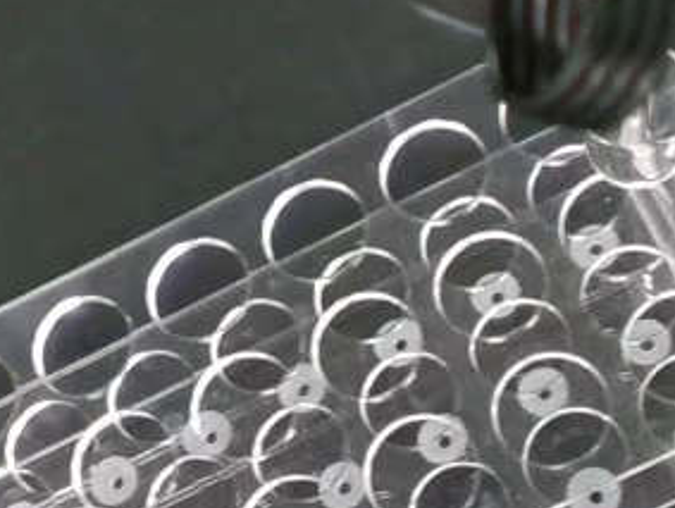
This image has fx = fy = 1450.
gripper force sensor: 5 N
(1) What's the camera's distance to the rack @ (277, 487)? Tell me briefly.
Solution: It's roughly 31.7 centimetres from the lens.
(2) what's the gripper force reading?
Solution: 5 N
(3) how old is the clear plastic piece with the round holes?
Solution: Can't tell its age from a photo.
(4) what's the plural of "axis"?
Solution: The plural of "axis" is "axes".
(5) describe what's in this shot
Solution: A clear plastic rack with rows of round holes and small pale discs with dark centres sits against a dark grey background, with a dark ribbed object at the top right.
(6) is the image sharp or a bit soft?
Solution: a bit soft and grainy
